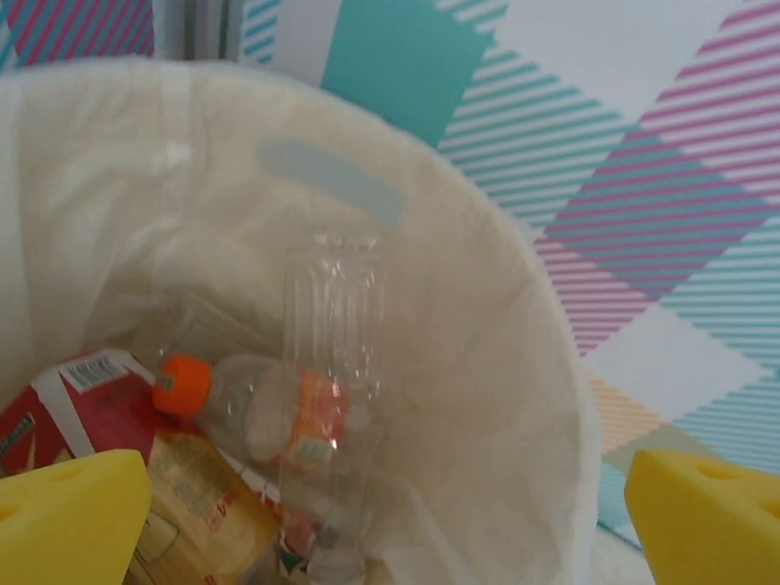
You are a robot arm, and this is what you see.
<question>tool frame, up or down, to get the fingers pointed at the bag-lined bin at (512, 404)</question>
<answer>down</answer>
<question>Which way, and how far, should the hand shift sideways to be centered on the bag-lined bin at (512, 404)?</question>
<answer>5.6 cm right</answer>
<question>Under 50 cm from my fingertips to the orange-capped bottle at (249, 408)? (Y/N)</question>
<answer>Y</answer>
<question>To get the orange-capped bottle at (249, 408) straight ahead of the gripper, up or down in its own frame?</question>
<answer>down</answer>
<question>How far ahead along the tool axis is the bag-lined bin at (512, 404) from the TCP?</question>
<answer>9.8 cm</answer>
